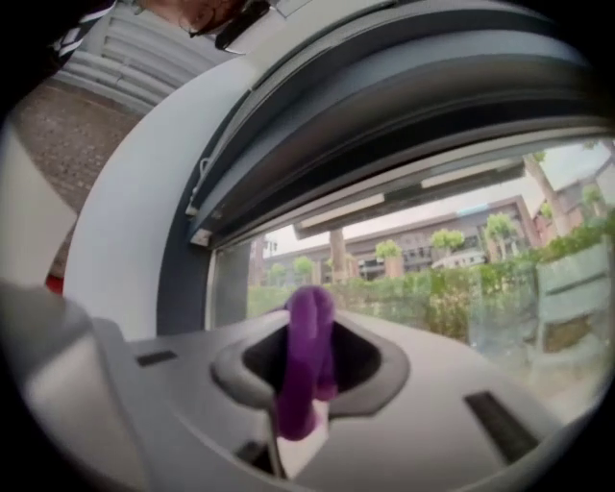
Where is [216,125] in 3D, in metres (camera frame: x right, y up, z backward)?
(-0.338, 0.430, -0.387)

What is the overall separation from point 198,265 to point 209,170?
237 mm

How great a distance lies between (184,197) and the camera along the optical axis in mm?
293

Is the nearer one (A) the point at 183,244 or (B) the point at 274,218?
(B) the point at 274,218

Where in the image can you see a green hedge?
(479, 289)

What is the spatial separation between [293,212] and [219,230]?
0.693 ft

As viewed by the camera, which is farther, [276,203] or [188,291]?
[188,291]

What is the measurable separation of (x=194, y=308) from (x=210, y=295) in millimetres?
52

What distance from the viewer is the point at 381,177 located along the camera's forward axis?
0.11m

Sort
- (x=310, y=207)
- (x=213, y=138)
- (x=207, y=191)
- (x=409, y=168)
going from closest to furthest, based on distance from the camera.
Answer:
1. (x=409, y=168)
2. (x=310, y=207)
3. (x=207, y=191)
4. (x=213, y=138)

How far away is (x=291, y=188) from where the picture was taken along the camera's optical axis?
15.7 centimetres

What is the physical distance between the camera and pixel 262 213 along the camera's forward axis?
0.618ft

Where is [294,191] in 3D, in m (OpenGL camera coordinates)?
(-0.016, 0.057, -0.154)

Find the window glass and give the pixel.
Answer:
[436, 289]

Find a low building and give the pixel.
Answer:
(423, 241)

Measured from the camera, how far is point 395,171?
0.341 feet

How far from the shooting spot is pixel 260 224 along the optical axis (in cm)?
20.7

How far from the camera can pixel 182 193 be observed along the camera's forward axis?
0.30 meters

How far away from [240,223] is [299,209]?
0.12 m

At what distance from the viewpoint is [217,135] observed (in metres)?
0.36
